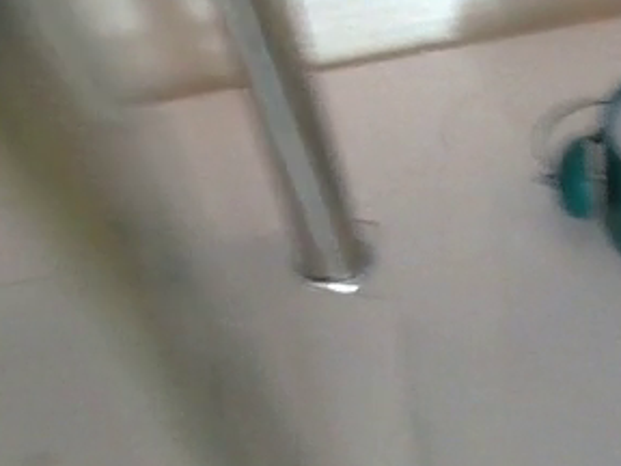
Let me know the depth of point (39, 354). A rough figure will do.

33 cm

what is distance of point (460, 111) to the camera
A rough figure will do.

47 cm

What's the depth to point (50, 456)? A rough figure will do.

30 cm

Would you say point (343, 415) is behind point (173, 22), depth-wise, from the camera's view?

no

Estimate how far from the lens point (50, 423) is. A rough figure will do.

31 cm

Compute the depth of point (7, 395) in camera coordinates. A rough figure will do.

32 cm

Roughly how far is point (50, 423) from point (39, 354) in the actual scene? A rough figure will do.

3 cm

